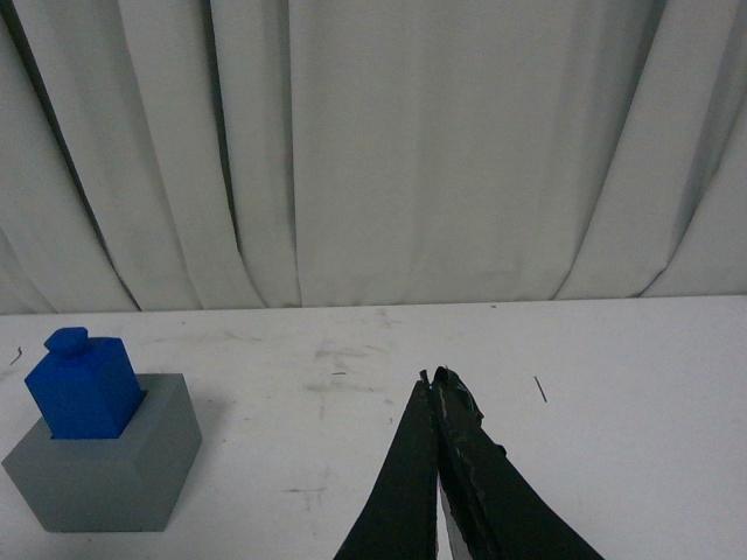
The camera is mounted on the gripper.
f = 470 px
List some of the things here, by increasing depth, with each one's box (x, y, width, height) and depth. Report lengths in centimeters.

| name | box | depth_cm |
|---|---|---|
| blue block with knob | [26, 327, 118, 112] | 30.6 |
| gray block | [2, 374, 200, 158] | 32.2 |
| gray curtain | [0, 0, 747, 314] | 47.2 |

